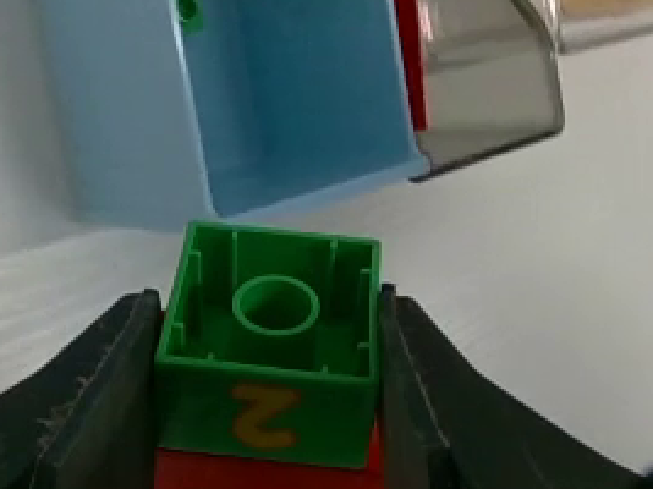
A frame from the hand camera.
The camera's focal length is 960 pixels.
(1) Say how much deeper the surface at (553, 321) sits than the surface at (495, 79). In cm, please.
Solution: 9.0cm
(2) The surface at (529, 108) from the surface at (566, 147), distance, in cm?
Solution: 11.0cm
(3) Please compare the surface at (529, 108) and the surface at (566, 147) and say which is nearer to the camera.
Solution: the surface at (529, 108)
(4) How far back is the surface at (531, 245) relative to the surface at (8, 218), as seen by the camera, in cm?
Solution: 15.7cm
(5) What is the true 3D distance from the surface at (495, 79) to the surface at (8, 218), in cm?
Solution: 17.8cm
(6) Quick one: depth of the surface at (426, 52), in cm?
Solution: 37.2cm
